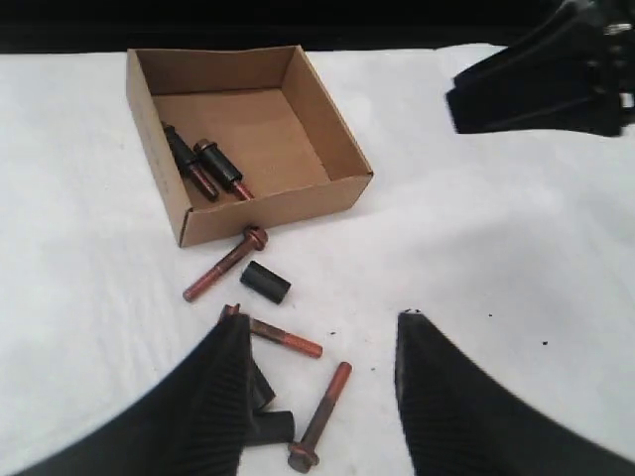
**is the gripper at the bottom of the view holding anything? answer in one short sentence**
no, its fingers are open and it doesn't seem to be holding anything.

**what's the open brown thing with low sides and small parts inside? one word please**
box

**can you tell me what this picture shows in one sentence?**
a white surface with an open cardboard box holding a couple of dark and copper-coloured parts, more copper-coloured rods and black cylinders lying loose in front of it, and black gripper parts at the edges.

**Please report the distance between the lens and the black sleeve near <264, 284>. Report lengths in millimeters. A rough figure will do. Say it as you would aloud.**
three hundred forty-two millimetres

**What is the Euclidean distance between the surface at <385, 156> and the copper-coloured bolt near <286, 339>? Report lengths in millimeters. A rough figure will do. Say it as you would aloud.**
two hundred twenty-three millimetres

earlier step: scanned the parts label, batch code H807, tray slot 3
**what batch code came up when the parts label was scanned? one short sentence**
the batch code was H807.

**In this image, which is closer: the surface at <399, 111> or the copper-coloured bolt near <286, 339>?**
the copper-coloured bolt near <286, 339>

